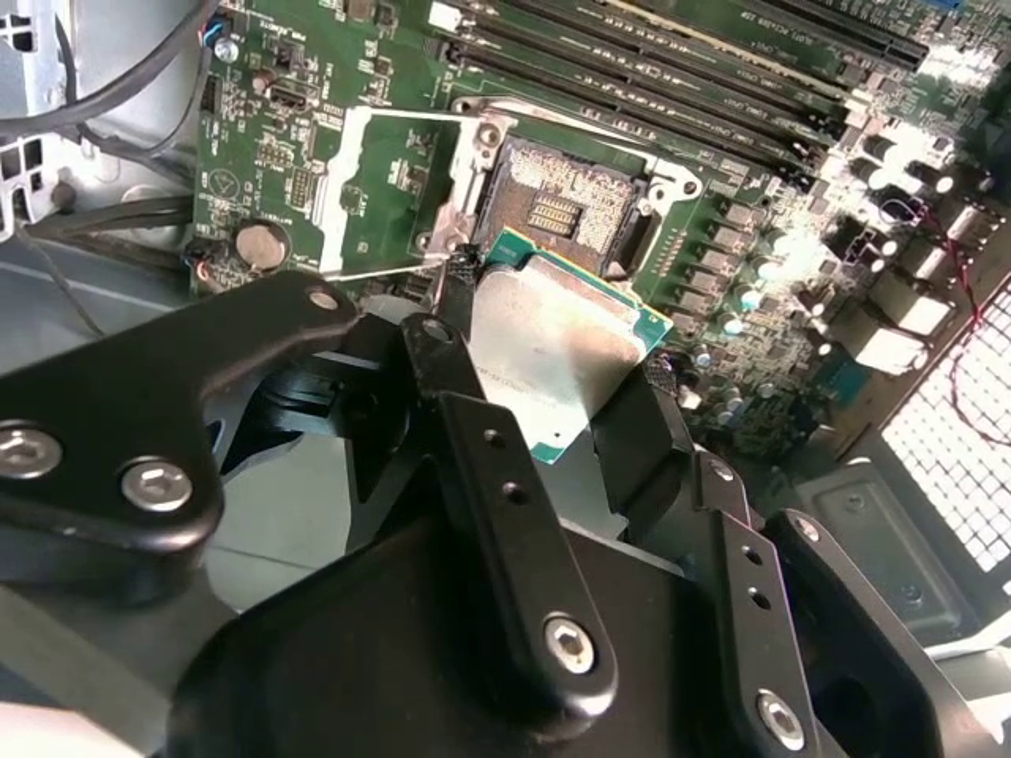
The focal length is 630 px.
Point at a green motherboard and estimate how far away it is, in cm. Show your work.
Location: (724, 157)
Endpoints: (196, 227), (975, 227)
Apparent size = 975 − 196 = 779 px
Physical size ≈ 31.4 cm
Distance = focal length × physical size ÷ apparent size = 630 × 31.4 ÷ 779 = 25.4 cm
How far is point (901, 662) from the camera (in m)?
0.087
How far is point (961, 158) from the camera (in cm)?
23.9
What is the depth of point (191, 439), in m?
0.069
